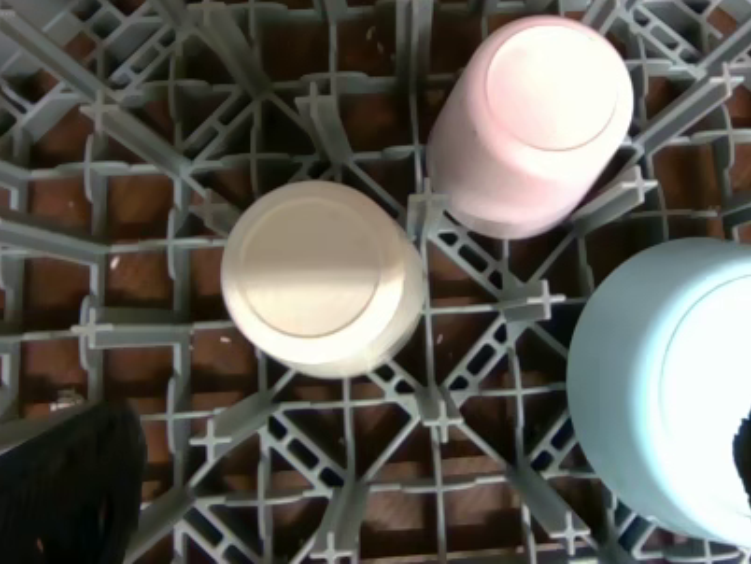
| the white cup at column 322, row 277 z-depth | 0.188 m. |
| camera range to the pale pink cup at column 535, row 118 | 0.201 m. |
| the pale pink cup at column 535, row 118 aperture needed | 0.057 m. |
